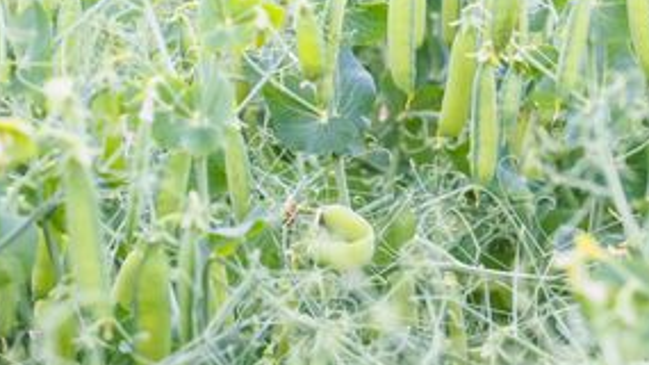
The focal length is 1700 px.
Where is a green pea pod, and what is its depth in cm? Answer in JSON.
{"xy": [85, 238], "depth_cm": 73.9}
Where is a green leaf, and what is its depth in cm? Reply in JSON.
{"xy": [326, 122], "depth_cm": 86.8}
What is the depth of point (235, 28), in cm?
78.1
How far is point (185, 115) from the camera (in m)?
0.775
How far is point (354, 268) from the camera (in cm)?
80.1
